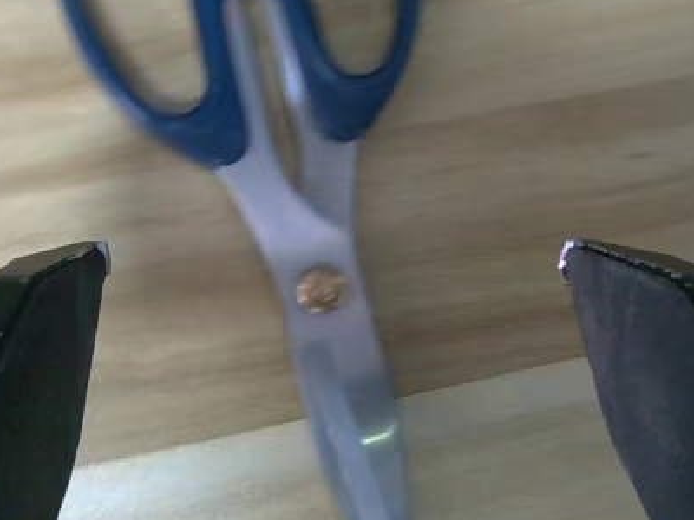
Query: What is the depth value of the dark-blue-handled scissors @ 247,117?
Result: about 0.142 metres
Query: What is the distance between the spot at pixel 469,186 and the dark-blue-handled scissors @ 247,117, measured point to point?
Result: about 0.051 metres
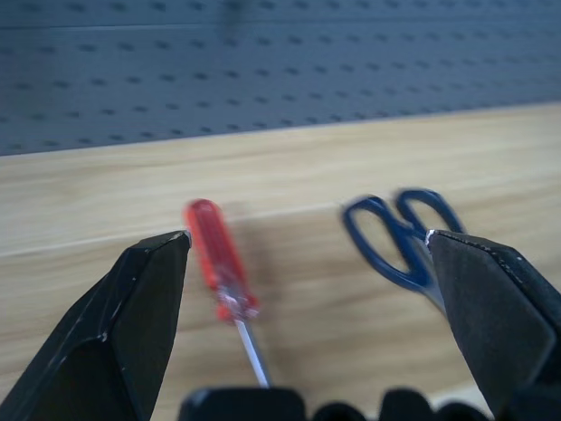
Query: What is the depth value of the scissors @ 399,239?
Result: about 0.242 metres
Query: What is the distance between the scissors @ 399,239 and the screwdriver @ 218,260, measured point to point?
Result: about 0.122 metres
